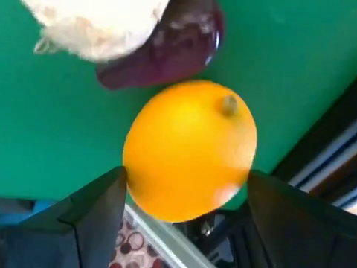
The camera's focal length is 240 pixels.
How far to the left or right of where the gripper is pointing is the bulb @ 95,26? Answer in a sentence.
The TCP must translate sideways to align with the bulb @ 95,26, by 2.9cm left.
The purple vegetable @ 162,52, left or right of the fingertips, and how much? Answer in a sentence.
The left/right gap between the gripper fingers and the purple vegetable @ 162,52 measures 1.2cm left.
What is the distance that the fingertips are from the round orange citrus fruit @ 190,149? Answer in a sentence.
From the end effector fingertips to the round orange citrus fruit @ 190,149 it is 2.1cm.
